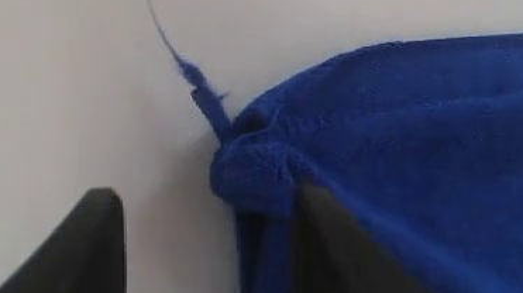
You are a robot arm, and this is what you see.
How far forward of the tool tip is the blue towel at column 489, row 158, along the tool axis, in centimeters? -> 13.3
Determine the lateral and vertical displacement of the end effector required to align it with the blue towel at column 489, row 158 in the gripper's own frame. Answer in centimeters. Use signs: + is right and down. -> [10.9, 5.8]
